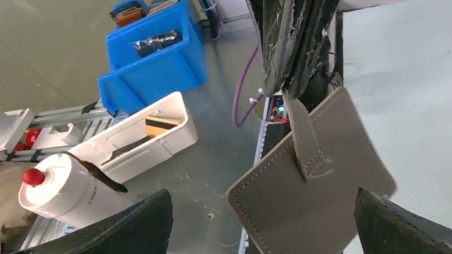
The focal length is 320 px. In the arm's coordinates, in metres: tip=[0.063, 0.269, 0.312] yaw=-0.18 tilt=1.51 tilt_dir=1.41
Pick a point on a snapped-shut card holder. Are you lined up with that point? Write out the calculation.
Snapped-shut card holder: pixel (291, 198)
Spot straight below the gripper: (270, 204)
Error right in the picture ≈ 0.009 m
Error up in the picture ≈ 0.007 m
Picture right, in the arm's axes = (cos(yaw), sin(yaw)) = (cos(-0.18), sin(-0.18)) = (0.984, -0.179)
Picture up, in the arm's axes = (-sin(yaw), cos(yaw)) = (0.179, 0.984)
Move = error right × picture right + error up × picture up = 0.009 × (0.984, -0.179) + 0.007 × (0.179, 0.984) = (0.010, 0.005) m
New position = tip + move = (0.063, 0.269) + (0.010, 0.005) = (0.073, 0.274) m
Distance to move = √(0.010² + 0.005²) = 0.011 m
Lined up (within 0.02 m)? 0.011 < 0.02, so yes
